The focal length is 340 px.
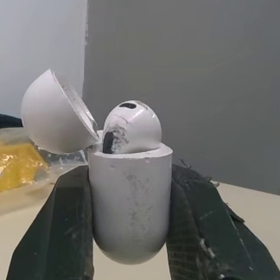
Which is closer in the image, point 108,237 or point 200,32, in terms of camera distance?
point 108,237

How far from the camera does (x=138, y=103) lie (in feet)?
0.279

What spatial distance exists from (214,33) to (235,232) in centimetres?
89.3

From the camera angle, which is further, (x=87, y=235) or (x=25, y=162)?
(x=25, y=162)

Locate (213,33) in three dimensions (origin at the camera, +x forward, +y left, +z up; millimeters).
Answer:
(894, -184, 272)

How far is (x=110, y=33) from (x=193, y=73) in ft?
0.821

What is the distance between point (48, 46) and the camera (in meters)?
0.821

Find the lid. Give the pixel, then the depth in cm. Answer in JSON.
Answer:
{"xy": [57, 111], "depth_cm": 7.9}

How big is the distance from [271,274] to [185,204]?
0.82 inches

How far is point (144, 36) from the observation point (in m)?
0.898

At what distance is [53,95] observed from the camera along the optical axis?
0.259 ft

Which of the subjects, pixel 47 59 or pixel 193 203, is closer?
pixel 193 203

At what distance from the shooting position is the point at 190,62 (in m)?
0.906

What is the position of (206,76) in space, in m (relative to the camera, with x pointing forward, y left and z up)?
(0.922, -0.172, 0.167)

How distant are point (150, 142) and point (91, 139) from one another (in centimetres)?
1.4

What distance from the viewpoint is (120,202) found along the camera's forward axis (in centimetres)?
7.7

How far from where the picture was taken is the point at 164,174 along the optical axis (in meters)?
0.080

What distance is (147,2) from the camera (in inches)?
34.62
